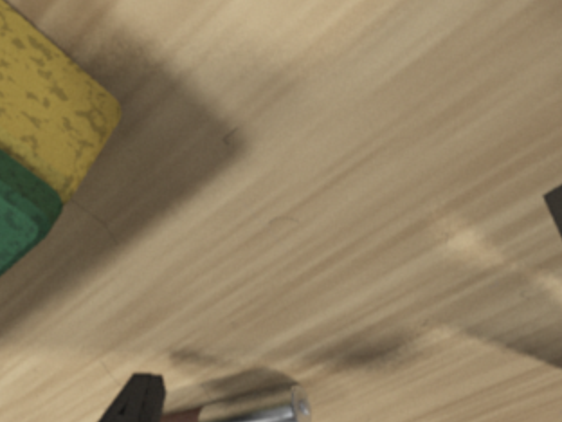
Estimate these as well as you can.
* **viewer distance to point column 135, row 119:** 9cm
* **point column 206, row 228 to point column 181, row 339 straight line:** 3cm
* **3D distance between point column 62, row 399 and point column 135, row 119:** 9cm
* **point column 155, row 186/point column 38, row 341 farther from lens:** Point column 38, row 341
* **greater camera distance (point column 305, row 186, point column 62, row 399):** Point column 62, row 399
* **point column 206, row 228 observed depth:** 11cm
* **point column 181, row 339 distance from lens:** 13cm
